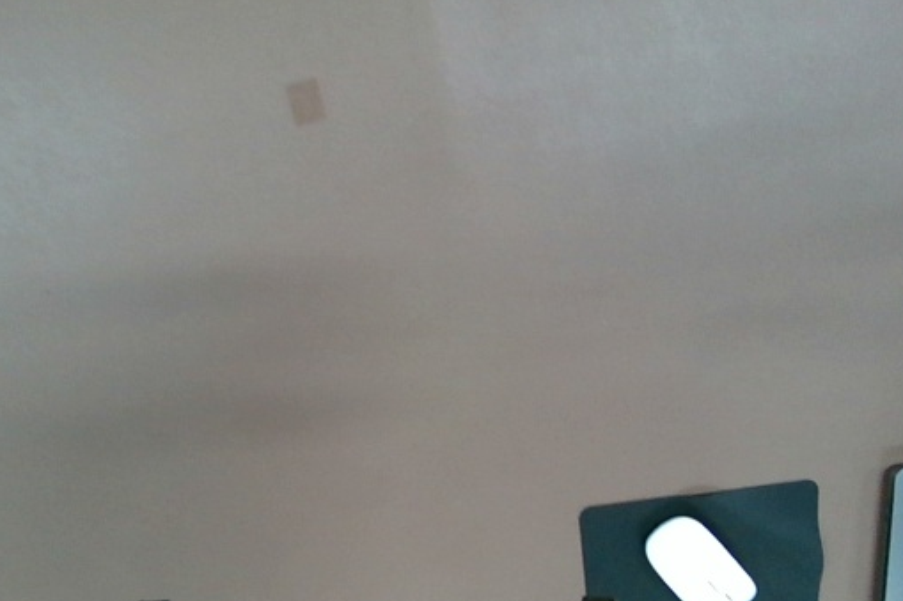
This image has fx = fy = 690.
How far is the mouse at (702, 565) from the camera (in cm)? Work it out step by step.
Actual size ≈ 5.9 cm
Endpoints: (674, 594), (723, 545)
Size in the image = √((723 − 674)² + (594 − 545)²) = 69 px
Depth = focal length × actual size / size in the image = 690 × 5.9 / 69 = 59.0 cm
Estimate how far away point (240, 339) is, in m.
0.55
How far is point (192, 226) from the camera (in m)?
0.52
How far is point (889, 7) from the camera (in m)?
0.47
